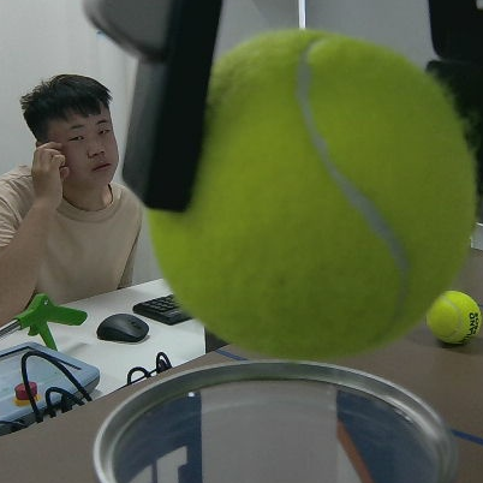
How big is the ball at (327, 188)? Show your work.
Actual size: about 8.1 cm
Edge pixels: (255, 350), (389, 50)
Size in the image = sqrt((389 - 255)^2 + (350 - 50)^2) = 329 px
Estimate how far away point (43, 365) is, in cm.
88.1
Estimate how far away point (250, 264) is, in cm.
12.6
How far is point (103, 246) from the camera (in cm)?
143.1
